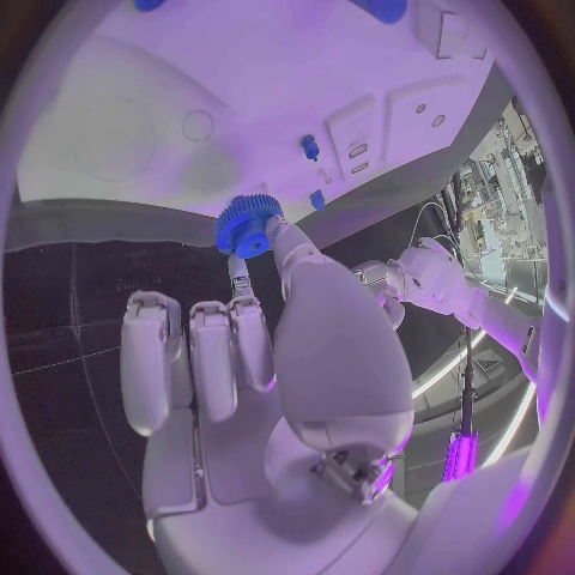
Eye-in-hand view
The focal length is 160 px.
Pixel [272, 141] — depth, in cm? Its depth is about 12.6 centimeters.
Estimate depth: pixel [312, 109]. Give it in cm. 10.3 centimeters.
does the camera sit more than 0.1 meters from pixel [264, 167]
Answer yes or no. Yes.
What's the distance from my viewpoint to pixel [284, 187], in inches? 8.0 inches, roughly.
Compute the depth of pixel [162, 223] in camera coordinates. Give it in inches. It's about 6.5 inches away.
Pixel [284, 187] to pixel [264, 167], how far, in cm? It's about 5.4 centimeters.
